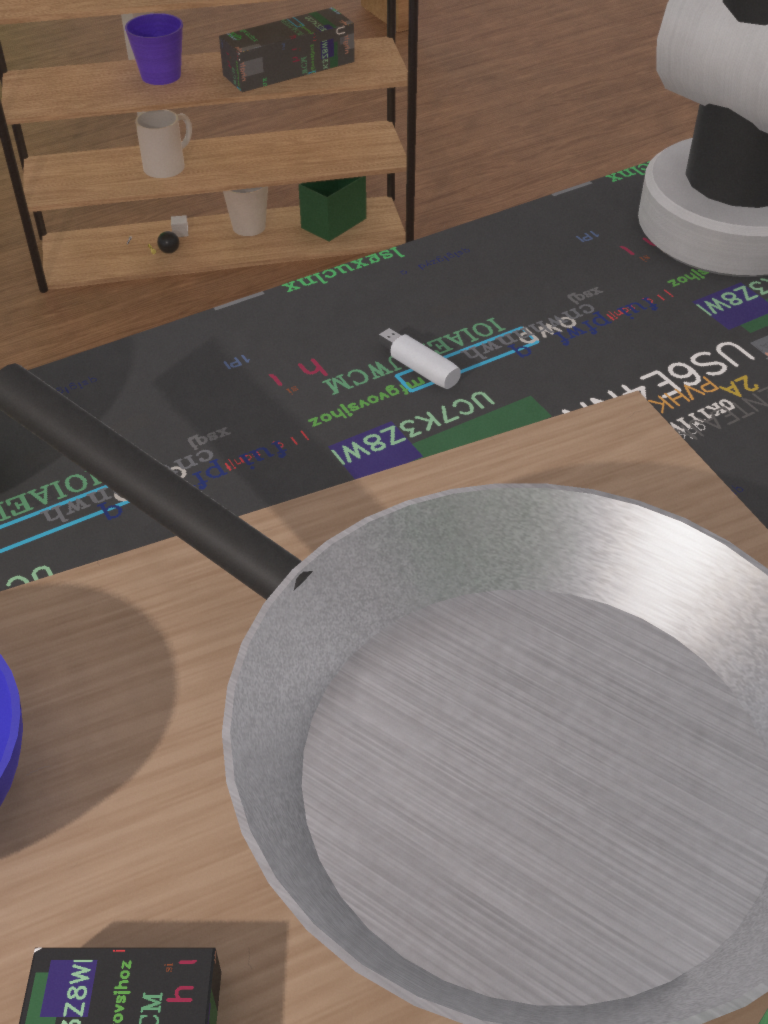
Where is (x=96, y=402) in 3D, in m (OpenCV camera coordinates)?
(-0.154, -0.059, 0.625)

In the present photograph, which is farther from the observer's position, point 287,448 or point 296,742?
point 287,448

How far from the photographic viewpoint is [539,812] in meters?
0.450

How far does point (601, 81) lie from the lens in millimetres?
2602

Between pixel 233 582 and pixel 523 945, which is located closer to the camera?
pixel 523 945

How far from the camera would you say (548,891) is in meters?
0.428

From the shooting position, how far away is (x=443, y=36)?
2763 mm

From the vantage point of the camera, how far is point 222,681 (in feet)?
1.634

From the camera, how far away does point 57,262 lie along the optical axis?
2.100 meters

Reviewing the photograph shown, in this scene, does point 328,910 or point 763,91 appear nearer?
point 328,910

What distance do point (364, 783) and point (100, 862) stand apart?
0.341 feet

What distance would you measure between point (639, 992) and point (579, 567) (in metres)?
0.185

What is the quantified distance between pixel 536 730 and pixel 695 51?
399 millimetres

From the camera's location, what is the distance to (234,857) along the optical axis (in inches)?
17.39

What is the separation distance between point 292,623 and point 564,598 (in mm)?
127

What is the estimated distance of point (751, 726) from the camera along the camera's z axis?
1.565 ft

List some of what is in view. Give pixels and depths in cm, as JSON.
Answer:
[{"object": "plug", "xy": [421, 359], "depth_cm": 63.2}]

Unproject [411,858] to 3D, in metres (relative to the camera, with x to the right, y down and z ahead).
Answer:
(0.010, 0.129, 0.437)
